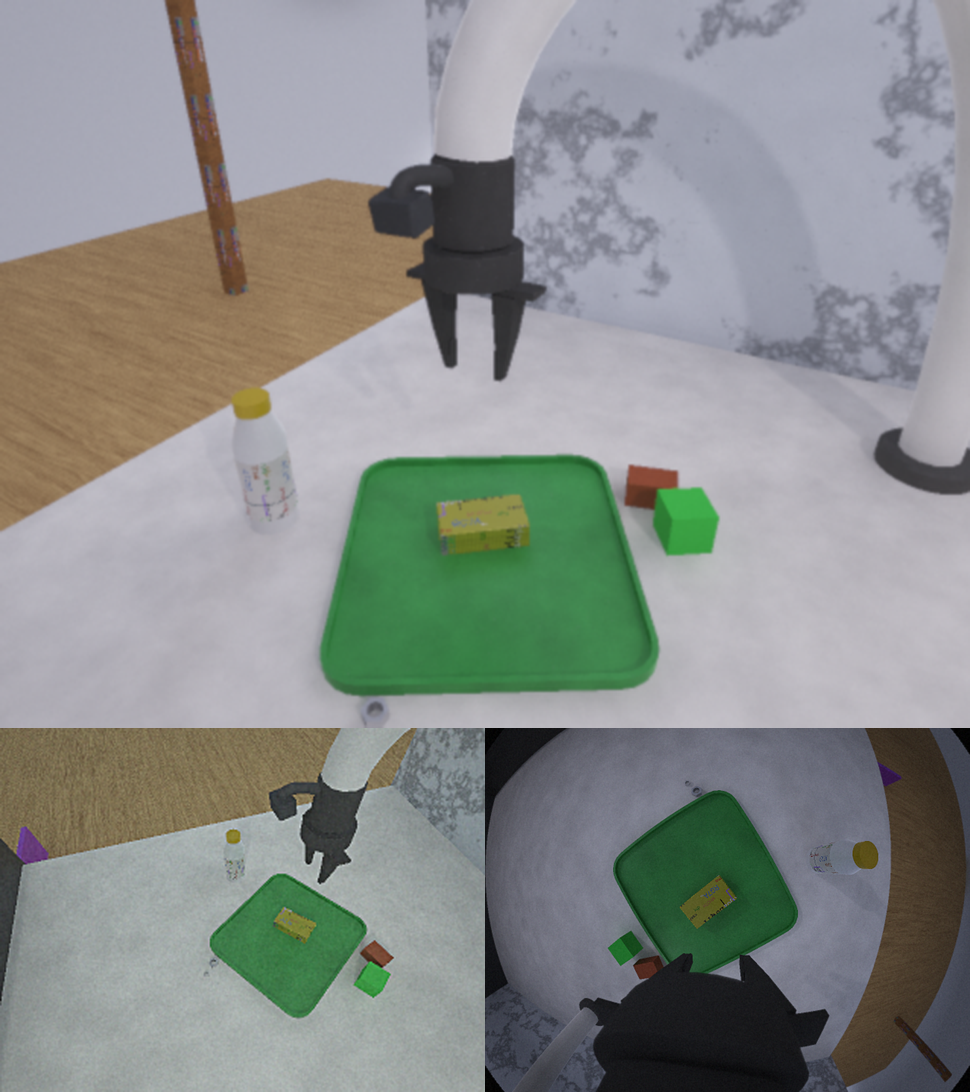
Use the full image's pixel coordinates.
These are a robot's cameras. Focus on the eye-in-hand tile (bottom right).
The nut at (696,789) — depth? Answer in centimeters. 24.2 cm
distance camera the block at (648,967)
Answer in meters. 0.279 m
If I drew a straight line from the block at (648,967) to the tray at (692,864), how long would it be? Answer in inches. 7.4 in
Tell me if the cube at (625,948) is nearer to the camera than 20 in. yep
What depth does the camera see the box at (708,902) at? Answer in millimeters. 255 mm
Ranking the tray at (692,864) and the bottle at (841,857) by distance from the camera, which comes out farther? the tray
